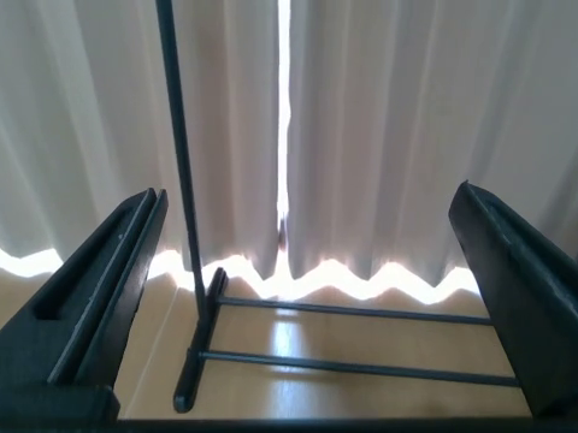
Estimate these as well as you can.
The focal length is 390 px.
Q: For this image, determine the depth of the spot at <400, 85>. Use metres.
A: That's 0.774 metres.
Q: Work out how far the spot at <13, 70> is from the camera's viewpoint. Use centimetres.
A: About 82.2 centimetres from the camera.
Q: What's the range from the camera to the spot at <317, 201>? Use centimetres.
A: Roughly 95.5 centimetres.
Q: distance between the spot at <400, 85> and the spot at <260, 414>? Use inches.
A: Looks like 28.1 inches.
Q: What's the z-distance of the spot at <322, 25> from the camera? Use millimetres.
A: 724 millimetres or so.
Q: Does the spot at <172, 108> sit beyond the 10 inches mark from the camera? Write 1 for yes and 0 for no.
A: 1
